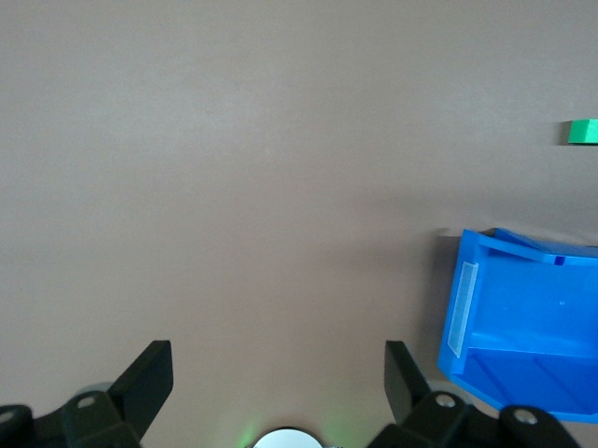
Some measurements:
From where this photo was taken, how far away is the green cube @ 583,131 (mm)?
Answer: about 532 millimetres
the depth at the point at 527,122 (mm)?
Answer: about 557 millimetres
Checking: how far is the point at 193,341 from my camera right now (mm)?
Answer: about 651 millimetres
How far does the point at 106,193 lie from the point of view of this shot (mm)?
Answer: about 594 millimetres
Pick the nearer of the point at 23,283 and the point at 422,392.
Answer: the point at 422,392
